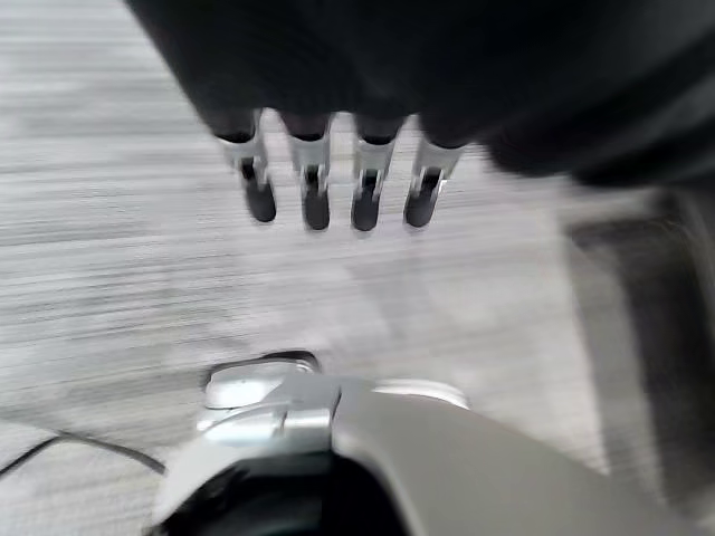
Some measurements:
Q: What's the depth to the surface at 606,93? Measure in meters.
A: 0.059 metres.
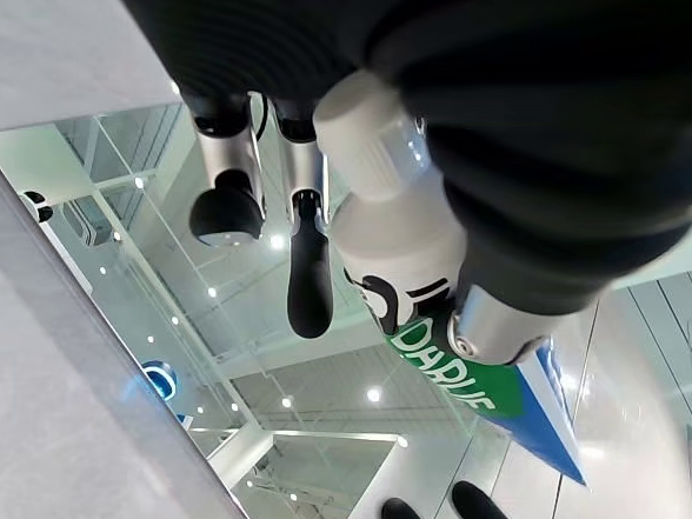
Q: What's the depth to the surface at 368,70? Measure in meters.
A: 0.066 metres.
